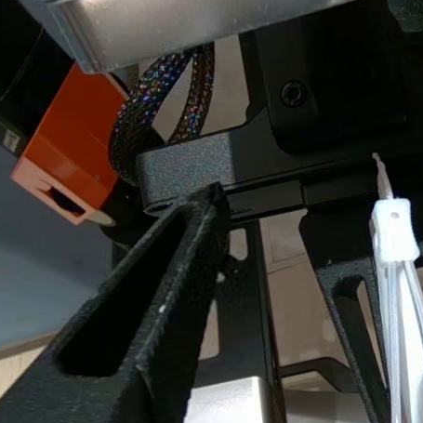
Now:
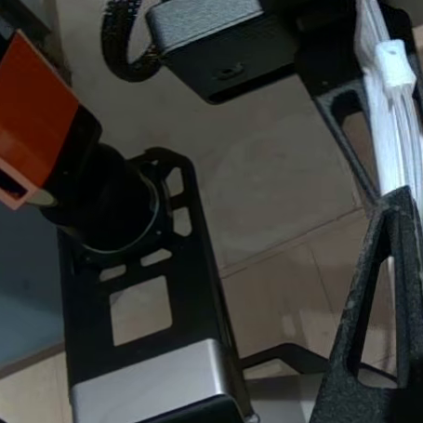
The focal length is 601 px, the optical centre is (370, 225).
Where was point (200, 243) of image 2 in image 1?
[253, 269]
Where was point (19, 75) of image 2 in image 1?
[86, 99]
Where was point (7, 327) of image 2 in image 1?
[55, 299]
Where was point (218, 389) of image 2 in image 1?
out of view
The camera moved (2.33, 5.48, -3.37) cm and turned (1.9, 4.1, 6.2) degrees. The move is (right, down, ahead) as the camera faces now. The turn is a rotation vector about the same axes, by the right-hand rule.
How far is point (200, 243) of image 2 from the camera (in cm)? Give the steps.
Match in image 1: (253, 269)
Lens distortion: small
Without the rotation = (253, 269) rotated by (-1.9, -4.1, -6.2) degrees = (214, 305)
Parallax in y = 305 − 243 = 62 px
Pixels from centre = 305 − 225 = 80 px
Depth = (focal length × move down − pixels from centre × move ahead) / parallax = (601 × 5.48 − 80 × (-3.37)) / 62 = (3293.48 − (-269.6)) / 62 = 3563.08 / 62 = 57.5 cm
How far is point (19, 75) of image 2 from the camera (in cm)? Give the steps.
Match in image 1: (86, 99)
Lens distortion: small
Without the rotation = (86, 99) rotated by (-1.9, -4.1, -6.2) degrees = (22, 150)
Parallax in y = 150 − 75 = 75 px
Pixels from centre = 150 − 225 = -75 px
Depth = (focal length × move down − pixels from centre × move ahead) / parallax = (601 × 5.48 − (-75) × (-3.37)) / 75 = (3293.48 − 252.75) / 75 = 3040.73 / 75 = 40.5 cm
